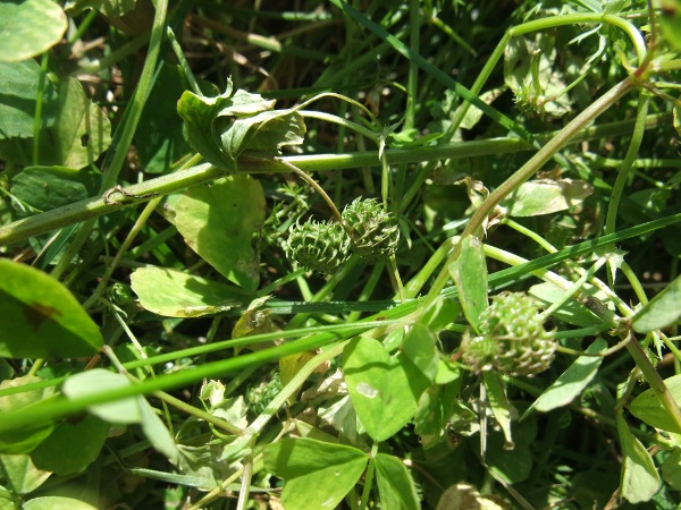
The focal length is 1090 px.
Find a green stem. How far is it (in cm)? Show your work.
Pixel: (530, 171)
Endpoints: (428, 300), (625, 78)
Apparent size = sqrt((625 - 428)^2 + (300 - 78)^2) = 297 px
Actual size ≈ 2.8 cm
Distance = focal length * actual size / apparent size = 1090 * 2.8 / 297 = 10.3 cm
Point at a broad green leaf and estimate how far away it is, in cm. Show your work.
Pixel: (183, 294)
Endpoints: (132, 286), (247, 302)
Apparent size = sqrt((247 - 132)^2 + (302 - 286)^2) = 116 px
Actual size ≈ 1.2 cm
Distance = focal length * actual size / apparent size = 1090 * 1.2 / 116 = 11.3 cm
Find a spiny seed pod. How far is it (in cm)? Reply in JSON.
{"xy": [510, 338], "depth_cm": 9.5}
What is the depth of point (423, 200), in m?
0.128
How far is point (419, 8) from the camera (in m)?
0.129
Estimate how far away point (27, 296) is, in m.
0.093
